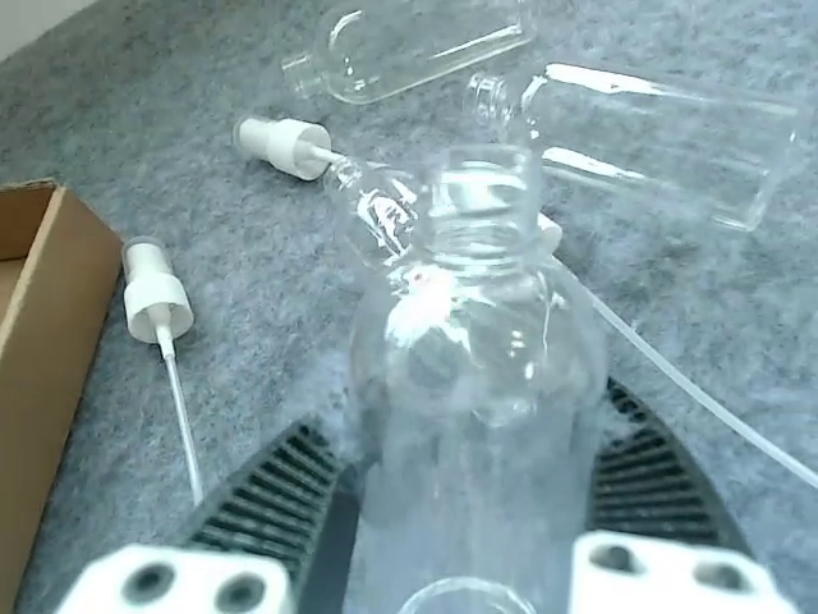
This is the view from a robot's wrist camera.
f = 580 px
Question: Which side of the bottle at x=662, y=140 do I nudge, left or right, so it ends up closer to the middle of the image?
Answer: right

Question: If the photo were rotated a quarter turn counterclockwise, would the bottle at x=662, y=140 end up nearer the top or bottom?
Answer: top

